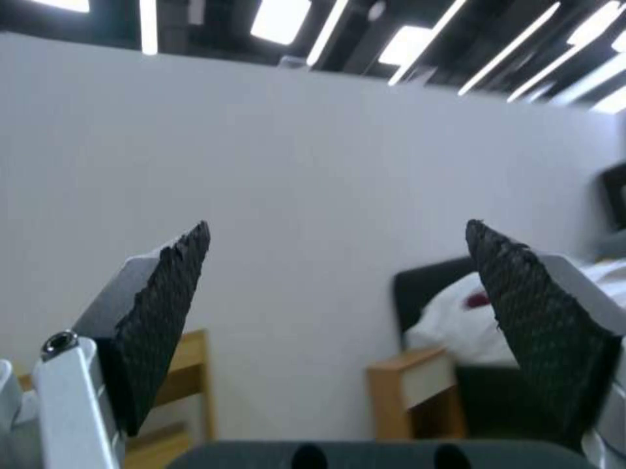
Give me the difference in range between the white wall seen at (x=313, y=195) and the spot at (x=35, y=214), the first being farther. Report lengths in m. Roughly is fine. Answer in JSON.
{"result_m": 0.7}
